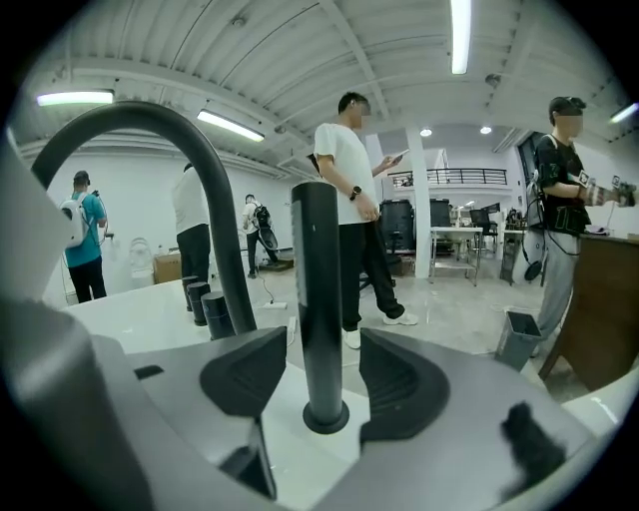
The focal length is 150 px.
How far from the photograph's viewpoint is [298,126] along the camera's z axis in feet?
7.98

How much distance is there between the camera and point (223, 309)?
20.2 cm

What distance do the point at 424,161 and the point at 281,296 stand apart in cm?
297.2

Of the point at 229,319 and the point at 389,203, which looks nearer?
the point at 229,319

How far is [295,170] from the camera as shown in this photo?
12.783 ft

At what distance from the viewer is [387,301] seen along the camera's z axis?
1.06 m

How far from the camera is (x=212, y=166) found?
0.10 meters

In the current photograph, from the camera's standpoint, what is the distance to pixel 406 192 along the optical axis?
694.1 centimetres

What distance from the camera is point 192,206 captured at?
4.028ft

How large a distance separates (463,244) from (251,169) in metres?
4.80

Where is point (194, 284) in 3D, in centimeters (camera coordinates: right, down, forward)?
(-27.2, 6.1, 25.9)

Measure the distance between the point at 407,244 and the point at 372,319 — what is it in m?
1.94

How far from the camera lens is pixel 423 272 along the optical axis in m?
2.17

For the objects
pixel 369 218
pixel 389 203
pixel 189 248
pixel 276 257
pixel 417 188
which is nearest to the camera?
pixel 369 218

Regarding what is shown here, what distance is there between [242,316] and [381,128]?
3348 mm

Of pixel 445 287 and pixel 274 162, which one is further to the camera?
pixel 274 162

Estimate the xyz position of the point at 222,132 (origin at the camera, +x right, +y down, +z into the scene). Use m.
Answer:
(-1.997, -2.440, 2.148)
